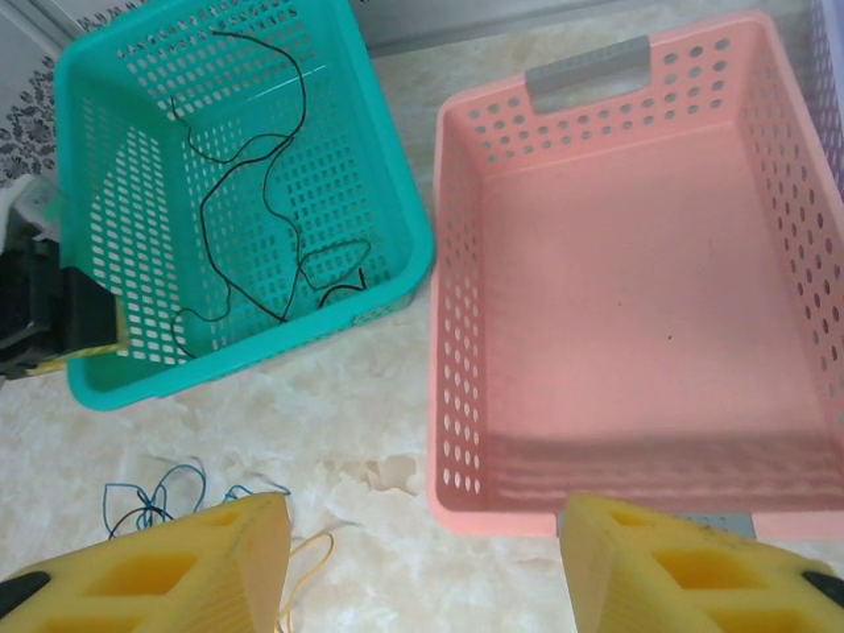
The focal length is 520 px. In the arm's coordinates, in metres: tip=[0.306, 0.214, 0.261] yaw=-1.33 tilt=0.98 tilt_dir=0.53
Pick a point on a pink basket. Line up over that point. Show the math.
Pink basket: at (640, 284)
Going straight down, the gripper lands at: (592, 560)
Gap right in the image ≈ 0.057 m
Gap up in the image ≈ 0.169 m
Image right, in the arm's axes = (cos(yaw), sin(yaw)) = (cos(-1.33), sin(-1.33)) = (0.238, -0.971)
Image up, in the arm's axes = (-sin(yaw), cos(yaw)) = (0.971, 0.238)
Move = gap right × image right + gap up × image up = 0.057 × (0.238, -0.971) + 0.169 × (0.971, 0.238) = (0.178, -0.015) m
Goal = tip + move = (0.306, 0.214) + (0.178, -0.015) = (0.484, 0.199) m
Distance to move = √(0.178² + (-0.015)²) = 0.179 m
Lined up before the move (within 0.02 m)? 0.179 ≥ 0.02, so no
